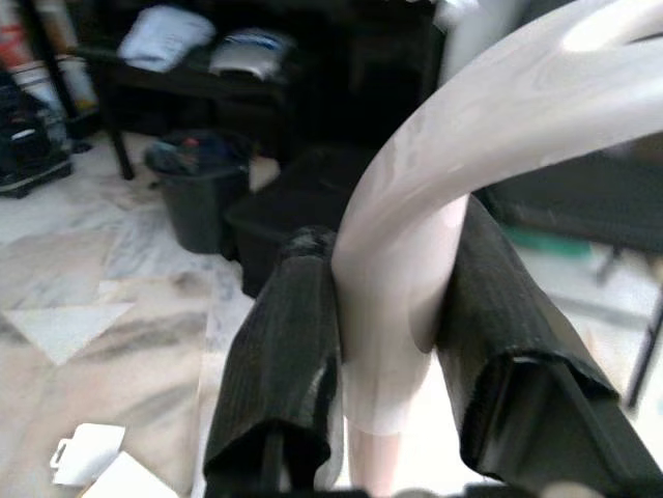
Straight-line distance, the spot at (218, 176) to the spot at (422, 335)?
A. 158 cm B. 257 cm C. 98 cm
C. 98 cm
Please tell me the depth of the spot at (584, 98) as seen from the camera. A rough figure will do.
6 cm
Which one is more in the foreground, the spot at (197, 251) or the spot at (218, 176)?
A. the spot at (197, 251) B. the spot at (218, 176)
B. the spot at (218, 176)
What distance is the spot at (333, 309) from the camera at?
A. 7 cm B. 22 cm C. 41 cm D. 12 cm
A. 7 cm
